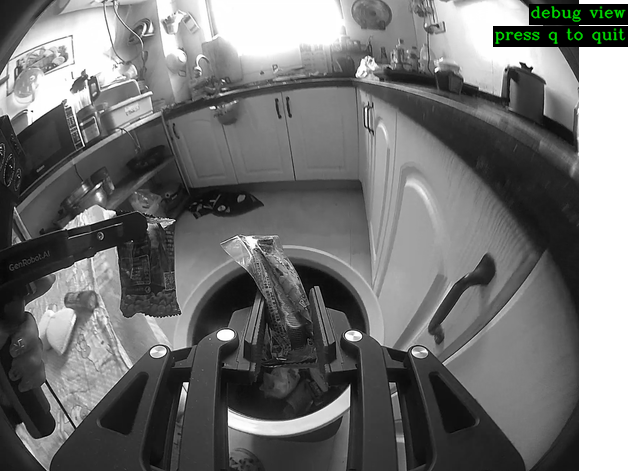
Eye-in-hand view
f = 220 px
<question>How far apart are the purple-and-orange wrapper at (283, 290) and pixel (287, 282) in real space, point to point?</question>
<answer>5 millimeters</answer>
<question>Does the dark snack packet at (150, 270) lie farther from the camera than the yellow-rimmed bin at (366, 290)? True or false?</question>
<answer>False</answer>
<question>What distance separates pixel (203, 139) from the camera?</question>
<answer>1316 millimeters</answer>
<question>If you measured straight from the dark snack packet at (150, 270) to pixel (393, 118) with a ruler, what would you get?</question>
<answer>493 millimeters</answer>
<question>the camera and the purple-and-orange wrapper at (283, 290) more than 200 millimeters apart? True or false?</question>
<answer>False</answer>
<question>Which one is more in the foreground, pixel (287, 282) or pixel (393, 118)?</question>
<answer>Pixel (287, 282)</answer>
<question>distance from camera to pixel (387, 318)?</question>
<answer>461 millimeters</answer>
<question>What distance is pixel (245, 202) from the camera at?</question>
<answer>1484 millimeters</answer>
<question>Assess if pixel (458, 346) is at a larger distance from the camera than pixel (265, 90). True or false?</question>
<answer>False</answer>
